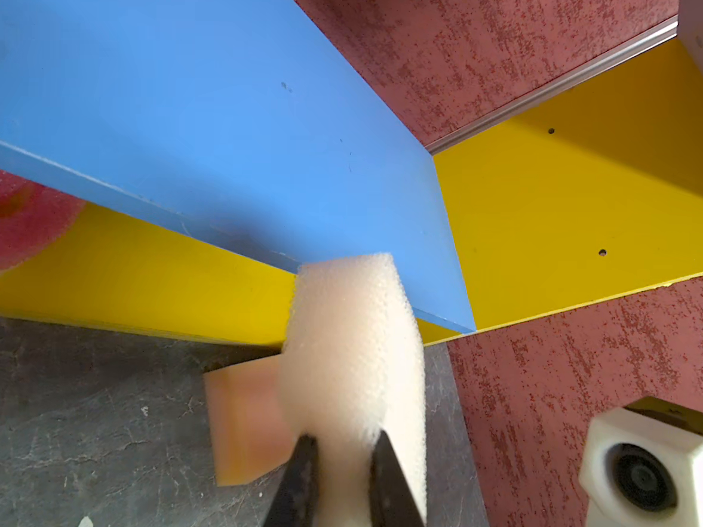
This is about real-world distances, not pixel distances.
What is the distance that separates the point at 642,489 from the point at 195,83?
222mm

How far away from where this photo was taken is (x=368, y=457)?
0.287ft

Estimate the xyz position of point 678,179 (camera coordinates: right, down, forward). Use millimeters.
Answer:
(277, -68, 343)

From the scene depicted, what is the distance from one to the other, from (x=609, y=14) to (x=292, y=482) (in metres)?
0.79

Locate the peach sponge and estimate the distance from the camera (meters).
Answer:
(246,427), 0.288 meters

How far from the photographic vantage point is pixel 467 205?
44.7 cm

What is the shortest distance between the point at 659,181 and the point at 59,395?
1.522 feet

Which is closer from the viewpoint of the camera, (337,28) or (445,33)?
(337,28)

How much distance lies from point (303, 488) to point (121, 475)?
0.22 meters

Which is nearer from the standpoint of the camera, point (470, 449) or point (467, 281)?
point (467, 281)

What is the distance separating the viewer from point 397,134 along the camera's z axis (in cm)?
39.7

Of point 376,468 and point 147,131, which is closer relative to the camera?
point 376,468

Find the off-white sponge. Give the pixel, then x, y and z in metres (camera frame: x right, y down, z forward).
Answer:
(351, 352), at (0.000, 0.019, 0.098)

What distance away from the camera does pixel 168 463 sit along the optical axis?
266mm

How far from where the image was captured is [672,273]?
13.18 inches

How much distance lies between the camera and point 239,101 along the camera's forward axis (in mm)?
193

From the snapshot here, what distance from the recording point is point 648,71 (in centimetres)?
37.1

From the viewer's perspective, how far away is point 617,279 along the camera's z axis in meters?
0.35

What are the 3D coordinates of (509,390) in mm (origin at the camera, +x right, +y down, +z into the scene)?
(276, 203, 736)
